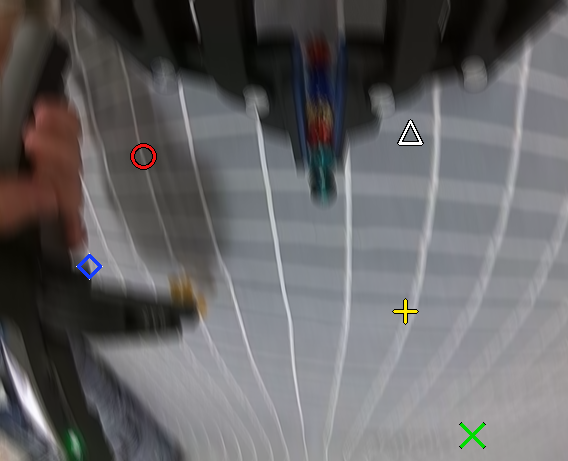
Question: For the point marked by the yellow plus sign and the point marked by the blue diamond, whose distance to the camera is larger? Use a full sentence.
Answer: Of the point marked by the yellow plus sign and the point marked by the blue diamond, the one with the larger depth is the point marked by the blue diamond.

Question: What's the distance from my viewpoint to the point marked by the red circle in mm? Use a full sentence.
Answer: Along the camera's viewing axis, the point marked by the red circle is 201 mm out.

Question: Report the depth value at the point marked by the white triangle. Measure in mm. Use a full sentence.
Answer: The point marked by the white triangle has a depth from the camera of 141 mm.

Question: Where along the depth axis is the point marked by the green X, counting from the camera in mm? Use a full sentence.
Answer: The camera depth at the point marked by the green X is 374 mm.

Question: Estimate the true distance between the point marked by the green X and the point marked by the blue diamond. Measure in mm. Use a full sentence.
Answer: The distance from the point marked by the green X to the point marked by the blue diamond is 682 mm.

